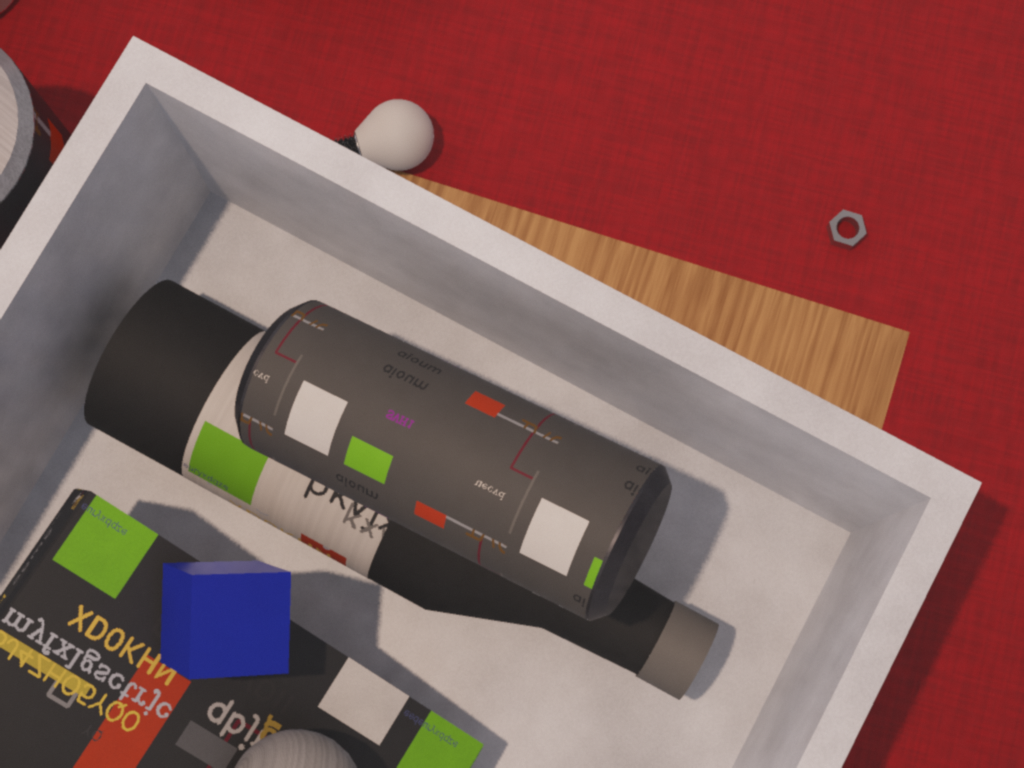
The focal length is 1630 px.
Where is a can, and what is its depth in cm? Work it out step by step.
Location: (452, 457)
Edge pixels: (251, 356), (646, 553)
Apparent size = sqrt((646 - 251)^2 + (553 - 356)^2) = 441 px
Physical size: about 13.7 cm
Depth = focal length * physical size / apparent size = 1630 * 13.7 / 441 = 50.6 cm
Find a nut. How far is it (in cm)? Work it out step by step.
Location: (851, 219)
Edge pixels: (831, 244), (860, 215)
Apparent size = sqrt((860 - 831)^2 + (244 - 215)^2) = 41 px
Physical size: about 1.6 cm
Depth = focal length * physical size / apparent size = 1630 * 1.6 / 41 = 63.6 cm
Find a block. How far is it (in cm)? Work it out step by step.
Location: (225, 619)
Edge pixels: (162, 620), (289, 620)
Apparent size = 289 - 162 = 127 px
Physical size: about 4.1 cm
Depth = focal length * physical size / apparent size = 1630 * 4.1 / 127 = 52.6 cm
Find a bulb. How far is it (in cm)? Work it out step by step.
Location: (393, 135)
Edge pixels: (370, 114), (412, 167)
Apparent size = sqrt((412 - 370)^2 + (167 - 114)^2) = 68 px
Physical size: about 2.5 cm
Depth = focal length * physical size / apparent size = 1630 * 2.5 / 68 = 59.9 cm
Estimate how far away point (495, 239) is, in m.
0.510
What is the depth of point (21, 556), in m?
0.608
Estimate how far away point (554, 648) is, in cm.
60.3
